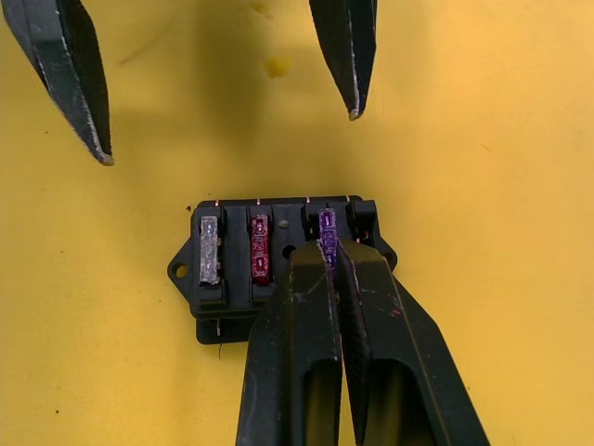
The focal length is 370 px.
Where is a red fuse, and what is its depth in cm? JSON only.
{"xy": [260, 248], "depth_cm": 12.0}
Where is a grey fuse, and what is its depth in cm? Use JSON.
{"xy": [209, 250], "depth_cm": 11.7}
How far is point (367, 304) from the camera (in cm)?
6.8
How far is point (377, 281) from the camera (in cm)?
7.3
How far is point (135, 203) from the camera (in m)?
0.135
